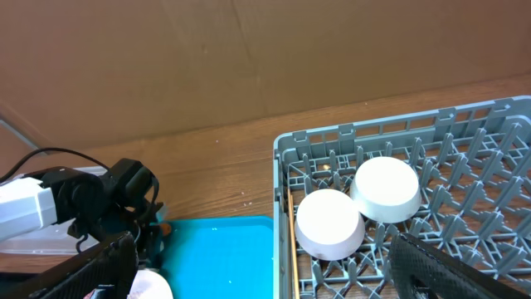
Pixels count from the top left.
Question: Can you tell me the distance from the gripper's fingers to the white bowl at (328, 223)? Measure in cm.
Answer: 35.4 cm

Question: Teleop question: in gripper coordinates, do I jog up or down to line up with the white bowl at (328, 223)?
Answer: down

